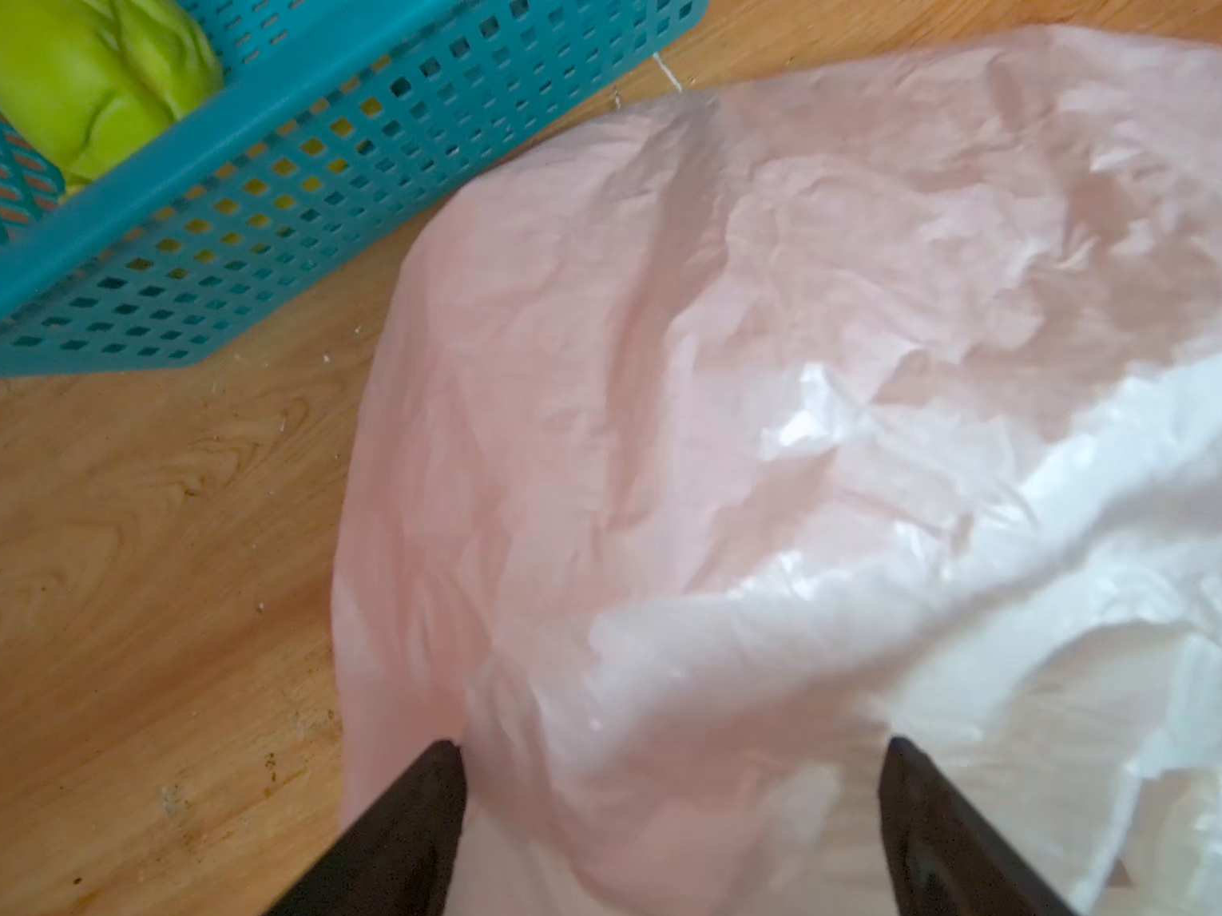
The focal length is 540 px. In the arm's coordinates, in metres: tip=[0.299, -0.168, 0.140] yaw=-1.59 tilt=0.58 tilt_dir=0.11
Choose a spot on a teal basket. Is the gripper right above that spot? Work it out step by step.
Teal basket: at (374, 97)
Going straight down, the gripper lands at: (687, 629)
Offset right in the picture ≈ -0.088 m
Offset up in the picture ≈ 0.157 m
Picture right, in the arm's axes = (cos(yaw), sin(yaw)) = (cos(-1.59), sin(-1.59)) = (-0.019, -1.000)
Picture up, in the arm's axes = (-sin(yaw), cos(yaw)) = (1.000, -0.019)
Move = offset right × picture right + offset up × picture up = -0.088 × (-0.019, -1.000) + 0.157 × (1.000, -0.019) = (0.159, 0.085) m
New position = tip + move = (0.299, -0.168) + (0.159, 0.085) = (0.458, -0.083) m
Distance to move = √(0.159² + 0.085²) = 0.180 m
Lined up (within 0.02 m)? 0.180 ≥ 0.02, so no
